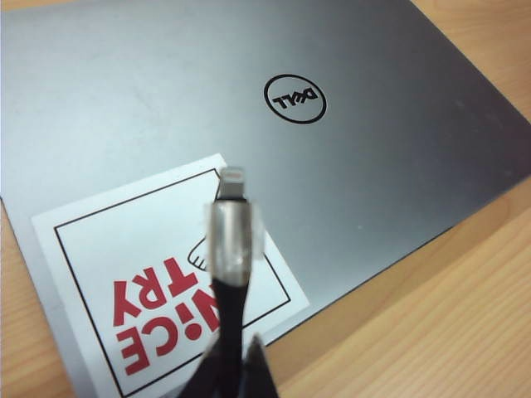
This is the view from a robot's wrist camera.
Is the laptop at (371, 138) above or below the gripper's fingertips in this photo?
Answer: Above
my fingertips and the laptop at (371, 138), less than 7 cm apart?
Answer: No
